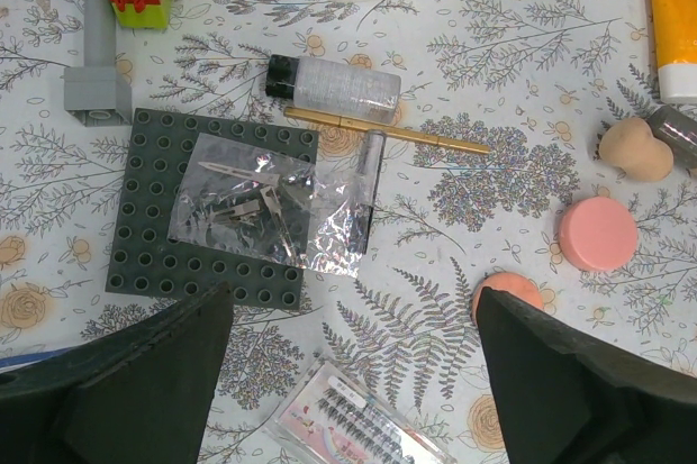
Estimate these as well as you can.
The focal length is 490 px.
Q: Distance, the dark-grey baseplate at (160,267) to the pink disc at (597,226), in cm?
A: around 30.8 centimeters
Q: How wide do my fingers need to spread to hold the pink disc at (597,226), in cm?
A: around 5.9 centimeters
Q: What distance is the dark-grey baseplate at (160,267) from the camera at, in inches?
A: around 12.4 inches
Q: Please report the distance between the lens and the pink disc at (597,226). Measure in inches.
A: around 13.9 inches
